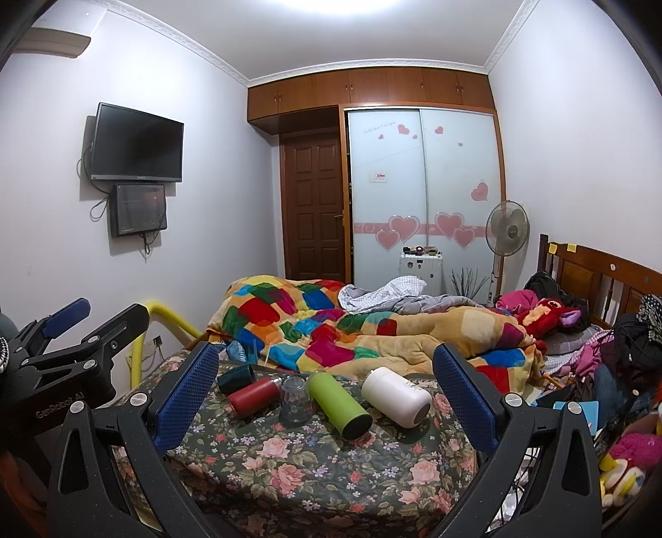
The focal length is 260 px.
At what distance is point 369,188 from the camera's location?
2.272 m

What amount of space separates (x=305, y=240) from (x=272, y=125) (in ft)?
4.858

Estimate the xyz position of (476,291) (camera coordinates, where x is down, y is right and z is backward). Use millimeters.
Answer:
(171, 1455, -2126)

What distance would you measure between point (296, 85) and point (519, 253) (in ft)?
8.814

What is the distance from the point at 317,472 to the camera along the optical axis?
0.345 m

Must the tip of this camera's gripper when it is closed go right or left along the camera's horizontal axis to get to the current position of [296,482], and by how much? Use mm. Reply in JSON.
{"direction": "left", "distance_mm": 46}

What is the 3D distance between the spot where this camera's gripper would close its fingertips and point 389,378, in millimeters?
406

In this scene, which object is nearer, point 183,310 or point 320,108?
point 183,310

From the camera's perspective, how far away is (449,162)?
78.60 inches

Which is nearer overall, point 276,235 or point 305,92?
point 305,92

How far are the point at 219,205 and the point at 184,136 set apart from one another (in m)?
0.712

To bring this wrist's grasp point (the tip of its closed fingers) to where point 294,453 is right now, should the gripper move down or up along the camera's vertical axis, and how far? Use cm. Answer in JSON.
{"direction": "down", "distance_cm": 29.5}

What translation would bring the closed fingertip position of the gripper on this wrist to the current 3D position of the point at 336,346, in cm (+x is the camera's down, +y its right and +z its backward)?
(23.0, 5.0, -78.7)

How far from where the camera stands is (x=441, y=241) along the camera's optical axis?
7.148ft

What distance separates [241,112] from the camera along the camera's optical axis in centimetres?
223.5

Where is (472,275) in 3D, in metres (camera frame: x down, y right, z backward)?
(0.013, 1.417, -2.135)

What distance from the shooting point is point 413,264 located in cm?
198.2

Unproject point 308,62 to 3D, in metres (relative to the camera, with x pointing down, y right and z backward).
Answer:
(-2.137, -0.152, -1.930)

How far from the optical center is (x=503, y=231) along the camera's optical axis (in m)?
1.539

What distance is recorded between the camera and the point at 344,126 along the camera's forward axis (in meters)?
2.149

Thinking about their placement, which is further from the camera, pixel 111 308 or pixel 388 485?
pixel 111 308

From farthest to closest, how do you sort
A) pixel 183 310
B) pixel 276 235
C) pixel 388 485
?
pixel 276 235 > pixel 183 310 > pixel 388 485

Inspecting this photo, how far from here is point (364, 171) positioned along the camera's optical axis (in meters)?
2.247

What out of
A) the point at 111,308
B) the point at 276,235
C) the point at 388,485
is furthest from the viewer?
the point at 276,235

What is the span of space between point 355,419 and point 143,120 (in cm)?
178.1

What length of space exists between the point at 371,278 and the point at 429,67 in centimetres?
228.4

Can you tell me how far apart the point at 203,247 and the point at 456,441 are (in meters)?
2.027
